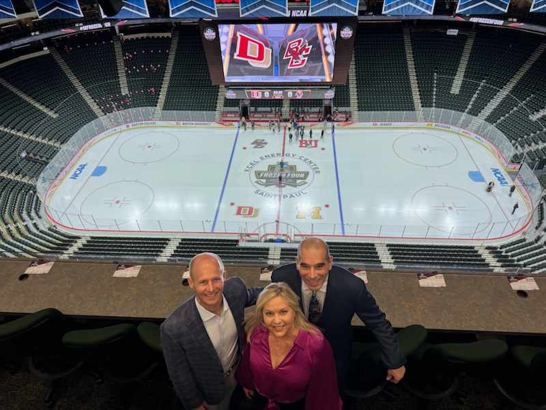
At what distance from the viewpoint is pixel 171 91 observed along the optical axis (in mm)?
28422

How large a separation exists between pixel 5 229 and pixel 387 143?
21562mm

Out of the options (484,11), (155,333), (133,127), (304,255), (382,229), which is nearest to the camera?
(304,255)

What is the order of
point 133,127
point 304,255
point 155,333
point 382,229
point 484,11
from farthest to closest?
point 133,127 > point 484,11 > point 382,229 > point 155,333 > point 304,255

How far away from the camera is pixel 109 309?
478 centimetres

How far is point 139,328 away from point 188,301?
1.15 metres

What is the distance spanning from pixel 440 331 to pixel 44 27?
31271mm

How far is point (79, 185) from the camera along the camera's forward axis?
794 inches

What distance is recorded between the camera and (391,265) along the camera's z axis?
11.0 meters

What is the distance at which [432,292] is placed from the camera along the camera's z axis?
4848 mm

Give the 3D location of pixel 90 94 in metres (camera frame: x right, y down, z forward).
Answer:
(-14.21, -8.58, 27.31)

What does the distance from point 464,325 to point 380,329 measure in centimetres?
144

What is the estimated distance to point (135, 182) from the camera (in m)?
20.3

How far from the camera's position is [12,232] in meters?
14.9

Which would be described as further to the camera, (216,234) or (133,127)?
(133,127)

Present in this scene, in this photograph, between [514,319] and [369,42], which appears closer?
[514,319]

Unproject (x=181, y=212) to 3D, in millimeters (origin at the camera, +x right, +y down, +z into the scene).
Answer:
(-4628, 399, 17828)

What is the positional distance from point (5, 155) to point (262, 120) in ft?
53.5

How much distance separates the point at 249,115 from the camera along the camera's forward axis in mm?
26766

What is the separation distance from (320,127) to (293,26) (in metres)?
7.41

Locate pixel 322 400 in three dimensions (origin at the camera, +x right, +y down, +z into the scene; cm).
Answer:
(49, 195, 351)

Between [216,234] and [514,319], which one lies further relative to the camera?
[216,234]

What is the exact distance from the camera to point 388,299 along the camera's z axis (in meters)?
4.77
